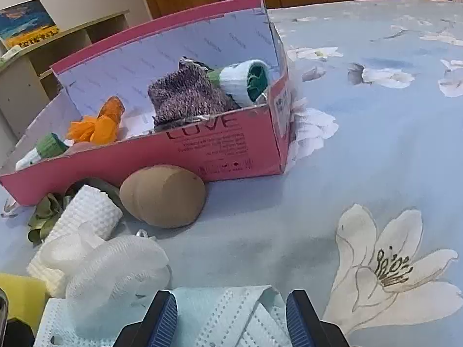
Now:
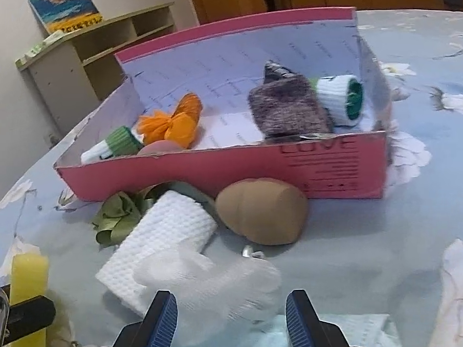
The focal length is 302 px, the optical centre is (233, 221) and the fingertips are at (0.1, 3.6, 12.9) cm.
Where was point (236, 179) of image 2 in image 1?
[136, 168]
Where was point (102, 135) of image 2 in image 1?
[37, 143]
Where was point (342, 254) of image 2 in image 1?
[234, 230]
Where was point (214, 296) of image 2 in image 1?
[101, 273]
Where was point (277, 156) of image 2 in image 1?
[168, 142]
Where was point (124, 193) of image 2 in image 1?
[52, 194]
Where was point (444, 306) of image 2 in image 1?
[340, 275]
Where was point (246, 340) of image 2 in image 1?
[130, 315]
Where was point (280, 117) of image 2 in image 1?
[167, 106]
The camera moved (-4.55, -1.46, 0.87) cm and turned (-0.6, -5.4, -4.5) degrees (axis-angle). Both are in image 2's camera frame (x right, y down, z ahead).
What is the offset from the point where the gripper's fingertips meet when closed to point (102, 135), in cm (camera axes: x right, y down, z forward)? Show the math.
In image 1: (37, 143)
Lens distortion: too large to triangulate
Depth ≈ 30.3 cm
Right of the camera ≈ -14.5 cm
Down from the camera ≈ -9.6 cm
Offset = (right, down, depth) − fingertips = (-14.5, -9.6, 30.3) − (0.1, 3.6, 12.9) = (-14.6, -13.2, 17.4) cm
Between the fingers? no
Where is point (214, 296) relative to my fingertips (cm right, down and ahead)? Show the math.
In image 1: (101, 273)
Lens distortion: too large to triangulate
Depth ≈ 12.6 cm
Right of the camera = (x − centre x) × depth ÷ focal length = (214 − 233) × 12.6 ÷ 302 = -0.8 cm
Down from the camera = (y − centre y) × depth ÷ focal length = (296 − 221) × 12.6 ÷ 302 = 3.1 cm
Offset = (right, down, depth) − fingertips = (-0.8, 3.1, 12.6) − (0.1, 3.6, 12.9) = (-0.9, -0.5, -0.3) cm
Between the fingers? yes
